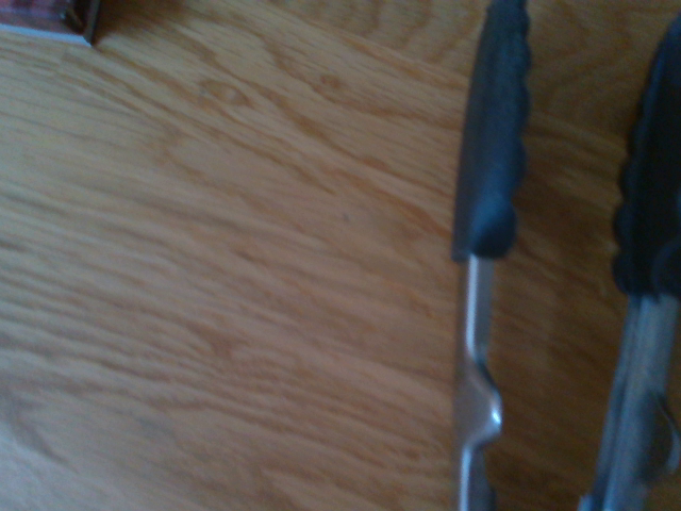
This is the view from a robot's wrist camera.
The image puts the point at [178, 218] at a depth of 196 millimeters.
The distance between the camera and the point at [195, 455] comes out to 187 millimeters.
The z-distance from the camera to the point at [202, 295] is 193 millimeters.
